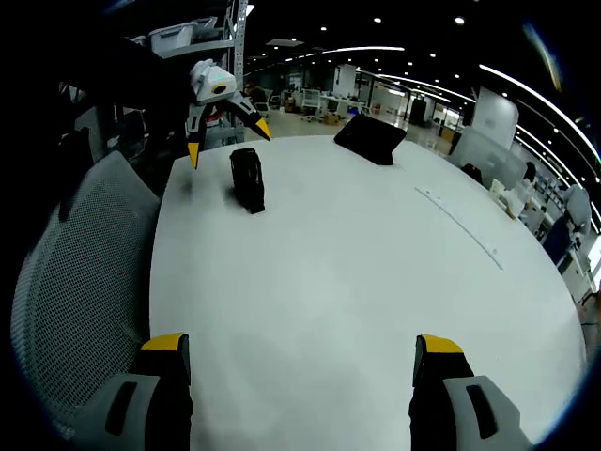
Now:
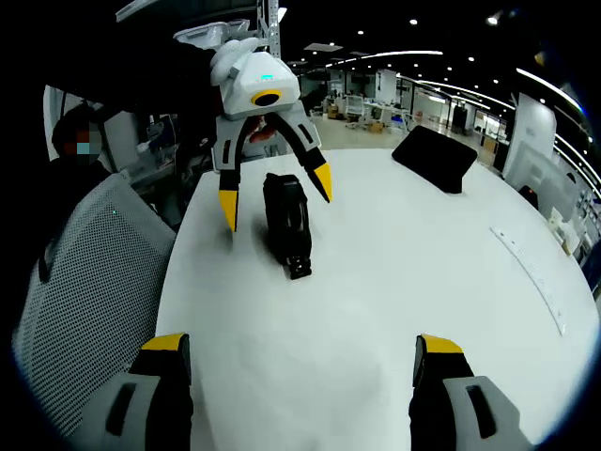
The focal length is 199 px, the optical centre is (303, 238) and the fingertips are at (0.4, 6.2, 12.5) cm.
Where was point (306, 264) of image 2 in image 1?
[261, 202]
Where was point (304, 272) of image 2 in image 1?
[260, 207]
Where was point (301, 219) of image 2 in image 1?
[257, 172]
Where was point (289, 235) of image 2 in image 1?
[249, 184]
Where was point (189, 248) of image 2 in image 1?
[171, 219]
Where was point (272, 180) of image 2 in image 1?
[237, 153]
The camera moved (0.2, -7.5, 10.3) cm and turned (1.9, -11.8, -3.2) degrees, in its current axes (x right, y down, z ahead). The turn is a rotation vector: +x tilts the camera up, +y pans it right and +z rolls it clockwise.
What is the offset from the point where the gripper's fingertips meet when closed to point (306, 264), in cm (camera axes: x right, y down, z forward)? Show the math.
In image 1: (261, 202)
Lens distortion: small
Corrected for the turn = (261, 202) rotated by (-1.9, 11.8, 3.2) degrees = (305, 208)
Disparity in y = 208 − 264 = -56 px
Pixels from centre = 208 − 238 = -30 px
Depth = (focal length × move down − pixels from centre × move ahead) ÷ disparity = (199 × (-7.5) − (-30) × 10.3) ÷ (-56) = (-1492.5 − (-309)) ÷ (-56) = -1183.5 ÷ (-56) = 21.1 cm
Right of the camera = (x − centre x) × depth ÷ focal length = (306 − 303) × 21.1 ÷ 199 = 0.3 cm
Down from the camera = (y − centre y) × depth ÷ focal length = (264 − 238) × 21.1 ÷ 199 = 2.8 cm
From the fingertips = (right, down, depth) − fingertips = (0.3, 2.8, 21.1) − (0.4, 6.2, 12.5) = (-0.1, -3.4, 8.6) cm
Between the fingers? no
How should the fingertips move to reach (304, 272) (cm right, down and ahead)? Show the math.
In image 1: (260, 207)
Lens distortion: small
Corrected for the turn = (260, 207) rotated by (-1.9, 11.8, 3.2) degrees = (303, 213)
Disparity in y = 213 − 272 = -59 px
Pixels from centre = 213 − 238 = -25 px
Depth = (focal length × move down − pixels from centre × move ahead) ÷ disparity = (199 × (-7.5) − (-25) × 10.3) ÷ (-59) = (-1492.5 − (-257.5)) ÷ (-59) = -1235 ÷ (-59) = 20.9 cm
Right of the camera = (x − centre x) × depth ÷ focal length = (304 − 303) × 20.9 ÷ 199 = 0.1 cm
Down from the camera = (y − centre y) × depth ÷ focal length = (272 − 238) × 20.9 ÷ 199 = 3.6 cm
From the fingertips = (right, down, depth) − fingertips = (0.1, 3.6, 20.9) − (0.4, 6.2, 12.5) = (-0.3, -2.6, 8.4) cm
Between the fingers? no
